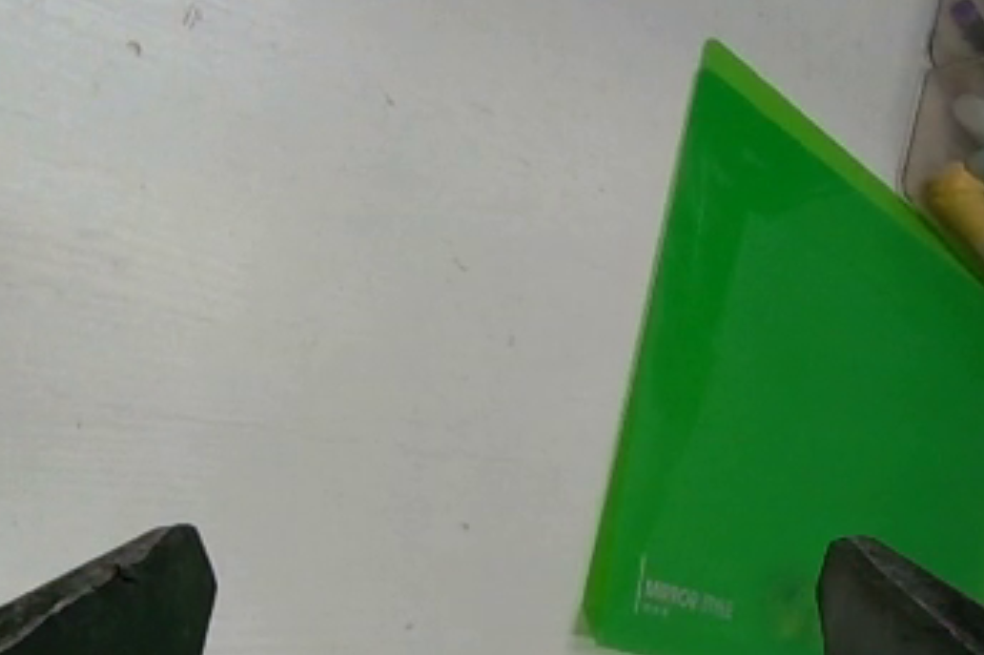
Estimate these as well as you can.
Please estimate how far the green folder at (822, 393) lies ahead of the gripper tips along its pointing axis. Roughly is fine. -> Approximately 259 mm.
Before grasping the green folder at (822, 393), should you move the gripper right? -> Yes.
